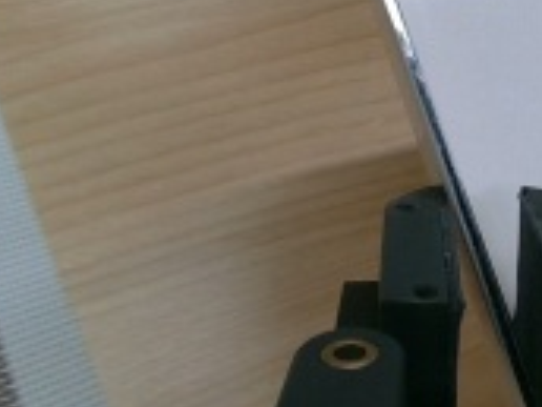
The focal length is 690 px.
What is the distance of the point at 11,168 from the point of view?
18.1 centimetres

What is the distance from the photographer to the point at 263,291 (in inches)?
6.74

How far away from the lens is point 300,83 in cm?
20.5

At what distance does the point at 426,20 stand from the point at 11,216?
0.107 metres

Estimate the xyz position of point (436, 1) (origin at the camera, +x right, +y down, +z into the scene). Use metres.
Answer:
(0.032, -0.039, 0.130)

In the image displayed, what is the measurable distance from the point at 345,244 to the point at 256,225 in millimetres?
23

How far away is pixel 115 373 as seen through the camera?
159 mm

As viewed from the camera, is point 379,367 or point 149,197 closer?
point 379,367

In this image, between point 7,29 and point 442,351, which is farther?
point 7,29

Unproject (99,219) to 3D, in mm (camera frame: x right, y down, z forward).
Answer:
(-40, 4, 177)

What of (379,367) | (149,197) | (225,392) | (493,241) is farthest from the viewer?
(149,197)

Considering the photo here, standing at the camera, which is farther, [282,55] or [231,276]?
[282,55]

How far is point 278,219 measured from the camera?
182 mm

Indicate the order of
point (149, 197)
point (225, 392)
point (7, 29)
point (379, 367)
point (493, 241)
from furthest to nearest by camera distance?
1. point (7, 29)
2. point (149, 197)
3. point (225, 392)
4. point (493, 241)
5. point (379, 367)

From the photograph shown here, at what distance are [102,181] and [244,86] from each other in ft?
0.157

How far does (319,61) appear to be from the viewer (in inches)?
8.29

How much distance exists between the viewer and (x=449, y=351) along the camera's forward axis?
2.94 inches

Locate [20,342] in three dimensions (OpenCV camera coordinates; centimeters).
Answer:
(-5.2, 3.0, 16.0)

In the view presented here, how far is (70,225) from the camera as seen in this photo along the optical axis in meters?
0.175

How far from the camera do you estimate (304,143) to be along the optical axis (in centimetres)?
19.5

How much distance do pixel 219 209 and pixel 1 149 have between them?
0.053 metres

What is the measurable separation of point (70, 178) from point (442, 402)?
0.423 feet
